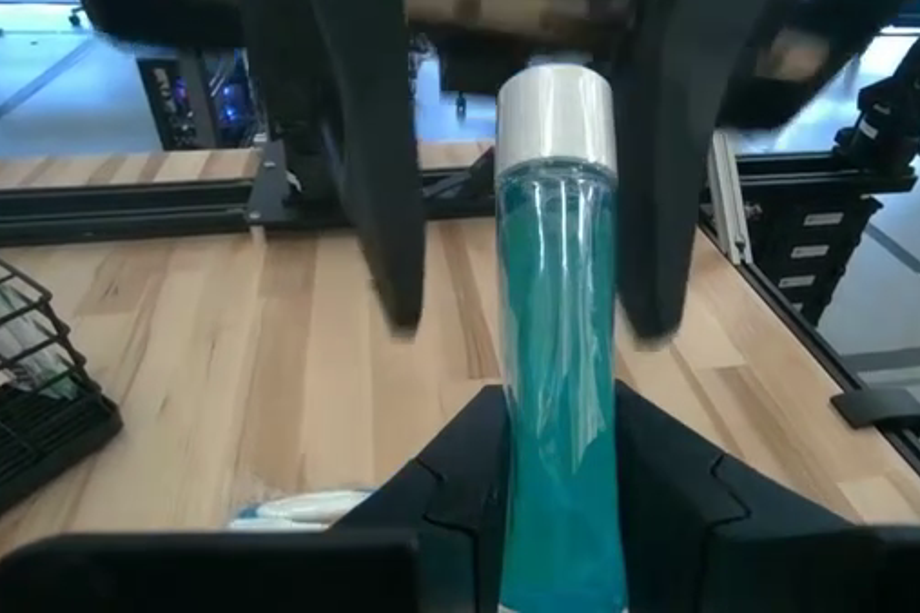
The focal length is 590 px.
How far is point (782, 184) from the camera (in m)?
0.61
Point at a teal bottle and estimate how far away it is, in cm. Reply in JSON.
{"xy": [554, 340], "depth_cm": 8.8}
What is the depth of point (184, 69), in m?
1.66
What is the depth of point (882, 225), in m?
2.33
